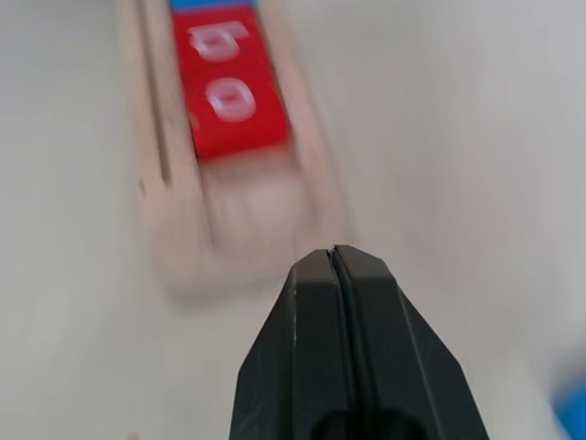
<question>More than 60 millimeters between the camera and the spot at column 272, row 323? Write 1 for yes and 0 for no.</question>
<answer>1</answer>
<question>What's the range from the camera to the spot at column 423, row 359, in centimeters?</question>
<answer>I'd estimate 6.5 centimeters.</answer>
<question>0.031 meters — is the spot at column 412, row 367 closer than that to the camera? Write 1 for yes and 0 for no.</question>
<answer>0</answer>
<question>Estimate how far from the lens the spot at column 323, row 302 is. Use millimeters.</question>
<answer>Close to 71 millimeters.</answer>
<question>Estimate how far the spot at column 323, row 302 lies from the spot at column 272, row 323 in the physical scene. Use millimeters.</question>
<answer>9 millimeters or so.</answer>
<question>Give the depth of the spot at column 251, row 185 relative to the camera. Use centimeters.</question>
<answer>Approximately 14.9 centimeters.</answer>
